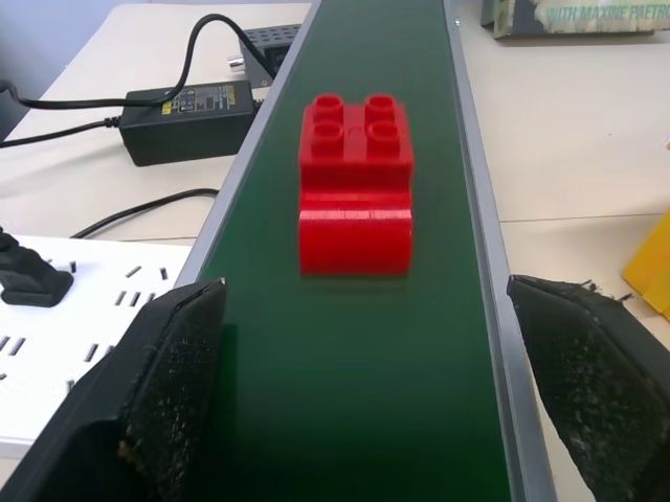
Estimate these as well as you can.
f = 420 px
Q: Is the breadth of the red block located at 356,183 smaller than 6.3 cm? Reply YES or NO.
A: YES
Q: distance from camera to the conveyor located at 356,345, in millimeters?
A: 107 mm
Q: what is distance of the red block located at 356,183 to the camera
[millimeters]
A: 119 mm
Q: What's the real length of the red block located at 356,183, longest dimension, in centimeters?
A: 5.4 cm
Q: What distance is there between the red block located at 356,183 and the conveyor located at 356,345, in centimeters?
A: 4.6 cm
